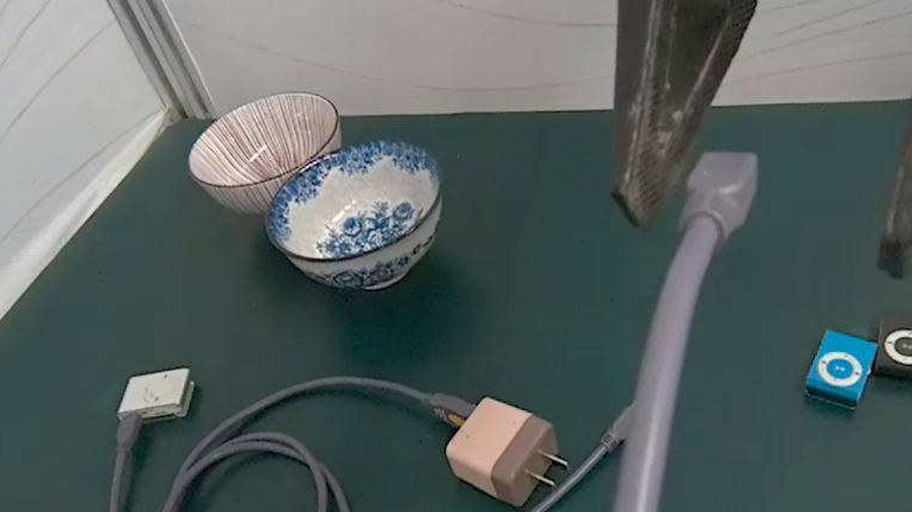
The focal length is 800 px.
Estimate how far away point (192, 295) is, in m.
0.579
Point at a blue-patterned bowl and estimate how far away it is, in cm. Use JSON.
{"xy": [354, 209], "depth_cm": 57.0}
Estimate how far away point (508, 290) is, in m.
0.528
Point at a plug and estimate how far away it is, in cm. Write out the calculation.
Position in the image: (504, 455)
Edge pixels: (460, 427), (547, 473)
Size in pixels = √((547 - 460)² + (473 - 427)²) = 98 px
Physical size ≈ 5.2 cm
Depth = focal length · physical size / size in pixels = 800 · 5.2 / 98 = 42.4 cm
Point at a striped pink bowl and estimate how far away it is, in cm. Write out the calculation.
Position in the image: (275, 134)
Edge pixels: (209, 193), (321, 97)
Size in pixels = √((321 - 209)² + (193 - 97)²) = 148 px
Physical size ≈ 10.8 cm
Depth = focal length · physical size / size in pixels = 800 · 10.8 / 148 = 58.4 cm
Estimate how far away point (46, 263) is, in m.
0.645
